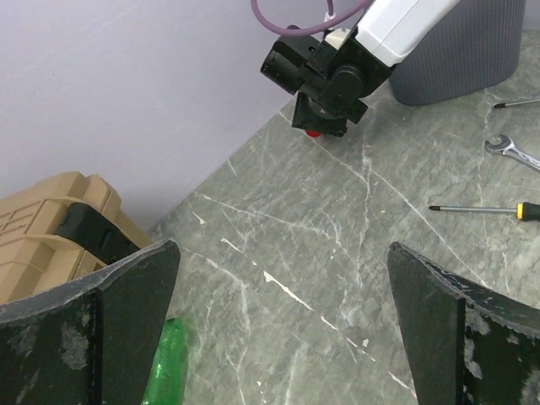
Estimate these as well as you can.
Operator: What's the lateral misalignment of the green bottle at (x=167, y=377) relative to the jaws (cm)? Number only. Count right as positive.
Robot: -14.4
Operator: Going 1.2 centimeters along the direction the fingers point: short of the green bottle at (x=167, y=377) still?
Robot: Yes
